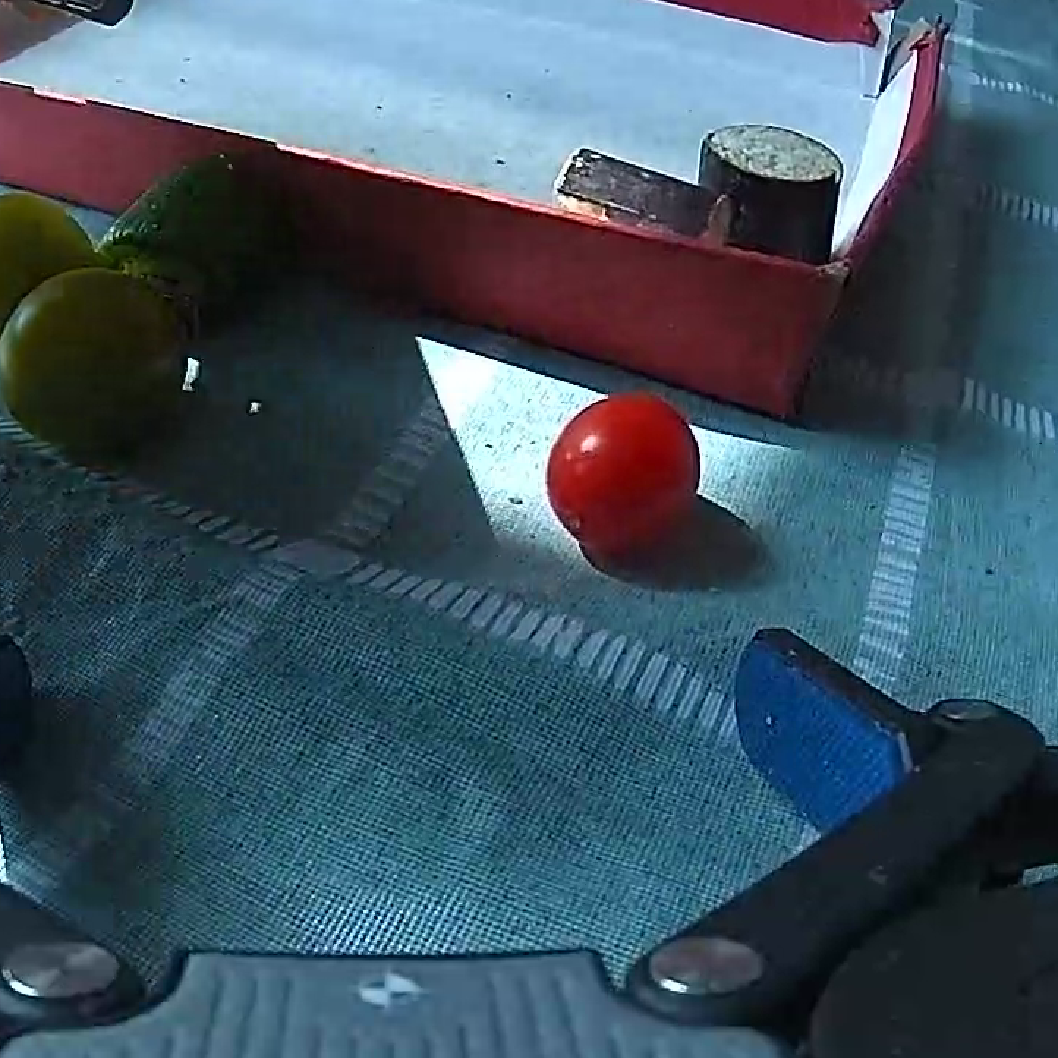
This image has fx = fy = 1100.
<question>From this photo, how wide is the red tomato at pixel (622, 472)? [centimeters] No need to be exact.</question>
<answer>A grasp on the red tomato at pixel (622, 472) requires a jaw opening of about 3 cm.</answer>
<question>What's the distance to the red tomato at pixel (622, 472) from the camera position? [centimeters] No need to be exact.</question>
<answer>From where the picture was taken, the red tomato at pixel (622, 472) is about 17 cm away.</answer>
